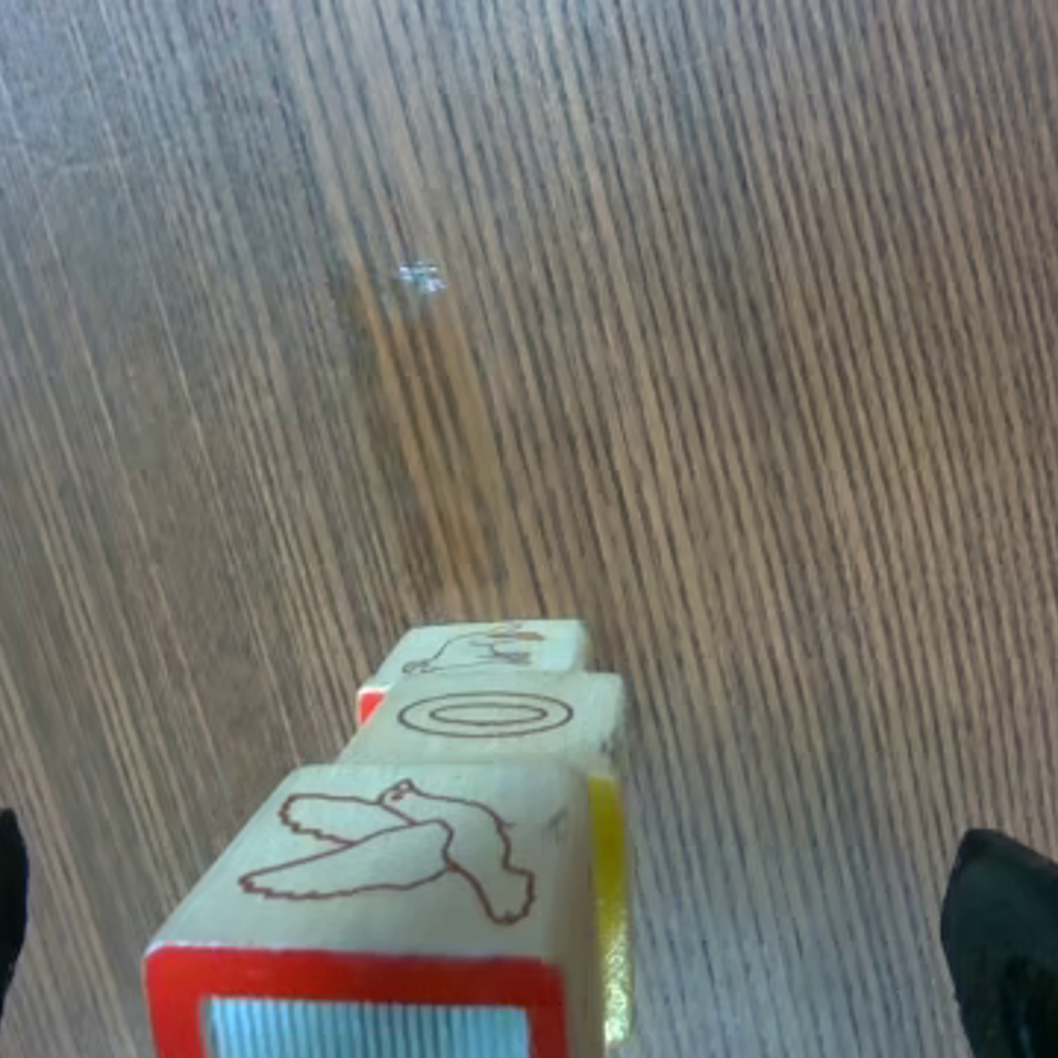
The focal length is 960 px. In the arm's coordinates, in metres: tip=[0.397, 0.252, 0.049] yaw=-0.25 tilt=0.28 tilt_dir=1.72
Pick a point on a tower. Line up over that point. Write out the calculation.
Tower: at (439, 809)
Where the gripper would land: (526, 681)
Offset right in the picture ≈ -0.002 m
Offset up in the picture ≈ 0.013 m (measured in the arm's xy plane; from this camera angle, the point appears below the landing spot)
Picture right, in the arm's axes = (cos(yaw), sin(yaw)) = (cos(-0.25), sin(-0.25)) = (0.969, -0.247)
Picture up, in the arm's axes = (-sin(yaw), cos(yaw)) = (0.247, 0.969)
Move = offset right × picture right + offset up × picture up = -0.002 × (0.969, -0.247) + 0.013 × (0.247, 0.969) = (0.001, 0.013) m
Goal = tip + move = (0.397, 0.252) + (0.001, 0.013) = (0.398, 0.265) m
Distance to move = √(0.001² + 0.013²) = 0.013 m
Lined up before moving (within 0.02 m)? 0.013 < 0.02, so yes
